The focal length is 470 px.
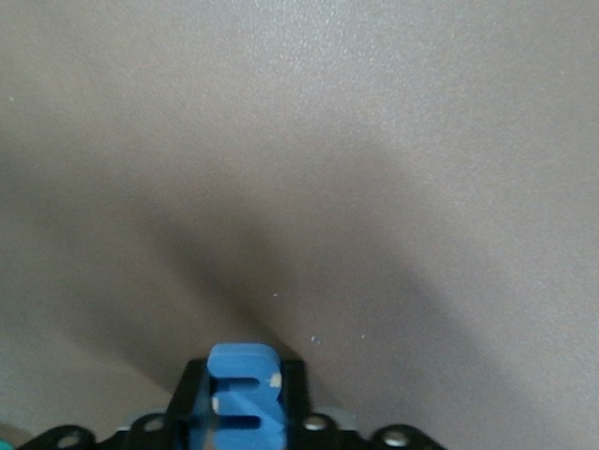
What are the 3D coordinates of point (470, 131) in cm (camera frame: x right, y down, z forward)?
(5.1, -2.8, 14.1)

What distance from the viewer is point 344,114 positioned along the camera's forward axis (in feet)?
0.46

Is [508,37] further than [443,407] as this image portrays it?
No

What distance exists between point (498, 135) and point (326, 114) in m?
0.05

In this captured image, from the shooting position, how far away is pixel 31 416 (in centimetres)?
16.3

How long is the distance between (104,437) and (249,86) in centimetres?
13.3

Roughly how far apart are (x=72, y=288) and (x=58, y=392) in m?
0.04

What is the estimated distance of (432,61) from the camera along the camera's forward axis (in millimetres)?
136

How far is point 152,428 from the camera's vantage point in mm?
116

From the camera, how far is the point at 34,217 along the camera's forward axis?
146 mm

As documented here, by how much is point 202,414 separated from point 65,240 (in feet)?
0.23

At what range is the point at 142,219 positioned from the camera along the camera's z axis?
0.15 m

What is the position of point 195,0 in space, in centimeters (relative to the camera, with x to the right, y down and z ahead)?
(-3.0, -6.5, 13.2)

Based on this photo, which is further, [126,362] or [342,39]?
[126,362]

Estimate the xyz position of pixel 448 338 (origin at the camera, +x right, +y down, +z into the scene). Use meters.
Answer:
(0.048, 0.037, 0.156)

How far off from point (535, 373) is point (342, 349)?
64 millimetres

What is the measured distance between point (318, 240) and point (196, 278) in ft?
0.14

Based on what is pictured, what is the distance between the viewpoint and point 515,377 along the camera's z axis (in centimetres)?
15.9

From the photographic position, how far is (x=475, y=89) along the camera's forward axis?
138 millimetres

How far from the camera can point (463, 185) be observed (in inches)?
5.68

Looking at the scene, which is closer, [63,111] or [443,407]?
[63,111]
